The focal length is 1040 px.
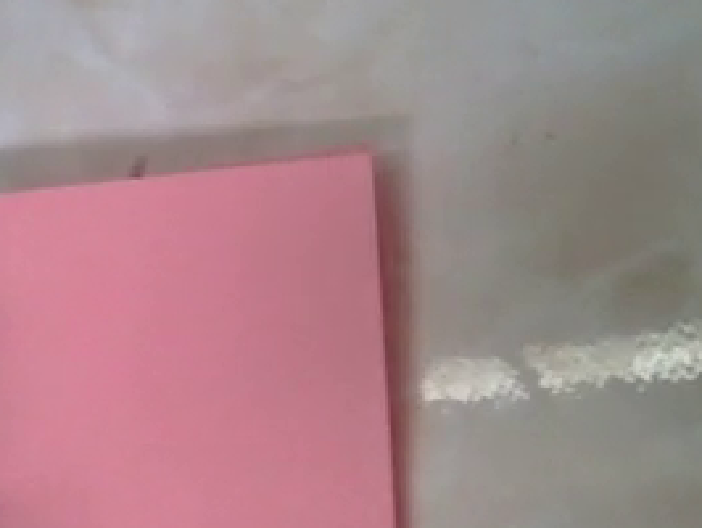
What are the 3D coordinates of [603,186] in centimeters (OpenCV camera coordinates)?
(2.8, -0.9, 12.3)

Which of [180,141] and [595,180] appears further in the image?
[180,141]

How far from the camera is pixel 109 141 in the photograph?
0.168 metres

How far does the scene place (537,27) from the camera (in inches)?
5.03

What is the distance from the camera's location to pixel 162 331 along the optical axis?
0.531 feet

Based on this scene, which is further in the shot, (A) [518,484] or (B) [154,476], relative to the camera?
(B) [154,476]

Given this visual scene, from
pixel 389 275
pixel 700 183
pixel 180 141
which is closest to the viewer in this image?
pixel 700 183

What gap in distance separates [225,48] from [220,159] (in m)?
0.016

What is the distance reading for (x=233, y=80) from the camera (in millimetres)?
154

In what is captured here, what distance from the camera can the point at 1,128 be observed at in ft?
0.605

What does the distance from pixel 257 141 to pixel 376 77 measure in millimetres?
21

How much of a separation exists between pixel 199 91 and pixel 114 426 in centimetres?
5.6

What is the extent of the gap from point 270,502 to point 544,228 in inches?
2.22

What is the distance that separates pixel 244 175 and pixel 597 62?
2.07 inches

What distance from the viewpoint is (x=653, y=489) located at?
12.0 cm

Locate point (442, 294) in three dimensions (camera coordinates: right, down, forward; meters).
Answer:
(0.011, 0.004, 0.135)

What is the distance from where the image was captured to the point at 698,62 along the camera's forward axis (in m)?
0.118

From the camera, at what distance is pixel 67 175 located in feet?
0.572

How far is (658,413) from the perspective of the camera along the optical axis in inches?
4.71

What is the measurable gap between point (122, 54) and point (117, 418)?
60 mm

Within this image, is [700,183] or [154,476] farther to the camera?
[154,476]

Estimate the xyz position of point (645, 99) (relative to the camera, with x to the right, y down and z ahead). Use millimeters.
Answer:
(32, -18, 121)

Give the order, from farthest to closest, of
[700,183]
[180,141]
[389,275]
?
[180,141], [389,275], [700,183]
